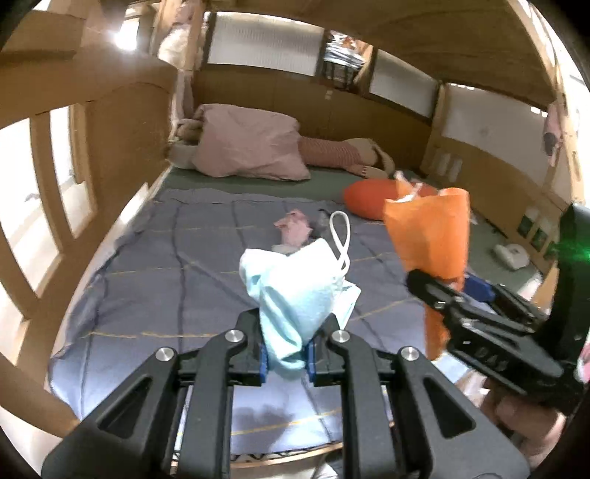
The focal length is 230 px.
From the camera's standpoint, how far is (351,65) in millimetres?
1321

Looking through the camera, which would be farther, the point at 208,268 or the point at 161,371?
the point at 208,268

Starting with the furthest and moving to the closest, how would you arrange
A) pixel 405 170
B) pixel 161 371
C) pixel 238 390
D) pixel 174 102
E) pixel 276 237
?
pixel 405 170 → pixel 174 102 → pixel 276 237 → pixel 238 390 → pixel 161 371

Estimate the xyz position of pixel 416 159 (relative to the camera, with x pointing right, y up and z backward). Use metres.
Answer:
(1.149, 0.686, -1.671)

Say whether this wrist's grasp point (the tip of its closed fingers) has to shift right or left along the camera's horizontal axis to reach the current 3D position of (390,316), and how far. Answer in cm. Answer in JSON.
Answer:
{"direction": "right", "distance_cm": 21.0}

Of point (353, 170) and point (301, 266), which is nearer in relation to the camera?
point (301, 266)

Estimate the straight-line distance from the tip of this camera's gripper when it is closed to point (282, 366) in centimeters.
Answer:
5.2

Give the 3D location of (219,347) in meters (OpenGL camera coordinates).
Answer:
(-0.024, -0.040, -0.073)

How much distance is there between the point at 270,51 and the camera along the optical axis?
1.083 m

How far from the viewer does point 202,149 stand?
2.595ft

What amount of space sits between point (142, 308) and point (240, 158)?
0.676m

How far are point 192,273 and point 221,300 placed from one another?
8.7cm

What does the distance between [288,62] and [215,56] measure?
471 mm

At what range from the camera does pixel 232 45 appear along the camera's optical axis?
101.1 cm

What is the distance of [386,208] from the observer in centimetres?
14.5

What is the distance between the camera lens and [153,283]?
36.5 cm

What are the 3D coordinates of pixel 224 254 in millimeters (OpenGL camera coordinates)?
(-133, -35, -476)

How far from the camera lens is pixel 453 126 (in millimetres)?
1331

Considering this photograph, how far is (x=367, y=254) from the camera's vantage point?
568mm

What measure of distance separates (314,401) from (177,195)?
0.656m

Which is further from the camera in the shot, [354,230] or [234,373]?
[354,230]

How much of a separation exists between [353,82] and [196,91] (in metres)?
1.143

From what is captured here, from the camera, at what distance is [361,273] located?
1.629ft

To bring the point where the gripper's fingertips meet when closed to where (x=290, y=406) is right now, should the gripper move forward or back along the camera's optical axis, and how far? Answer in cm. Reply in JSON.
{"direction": "forward", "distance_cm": 11.0}

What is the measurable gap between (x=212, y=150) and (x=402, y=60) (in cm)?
154.2

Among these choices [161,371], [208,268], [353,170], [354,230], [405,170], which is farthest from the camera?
[405,170]

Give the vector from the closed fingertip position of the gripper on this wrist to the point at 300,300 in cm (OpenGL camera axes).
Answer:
(0.6, 1.2, 4.9)
